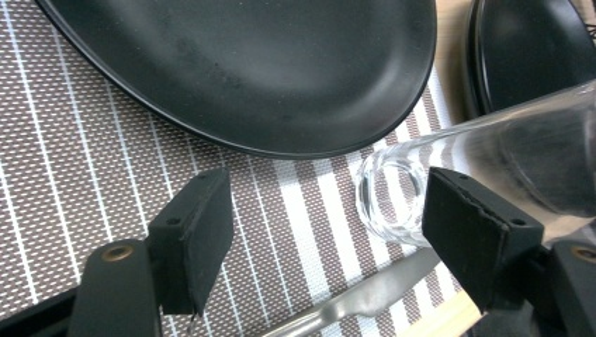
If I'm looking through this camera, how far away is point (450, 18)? 247 millimeters
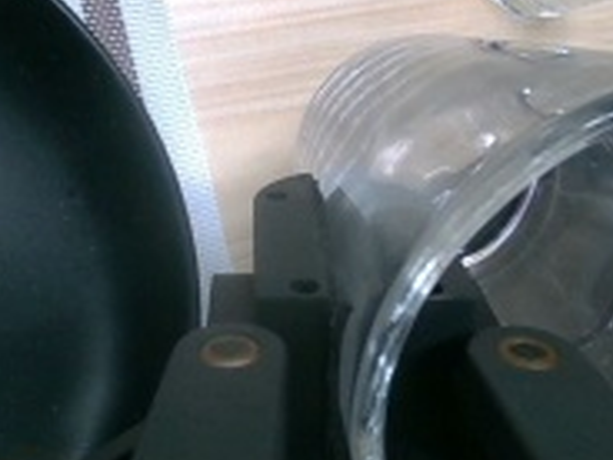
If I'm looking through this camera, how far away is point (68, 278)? 190 millimeters
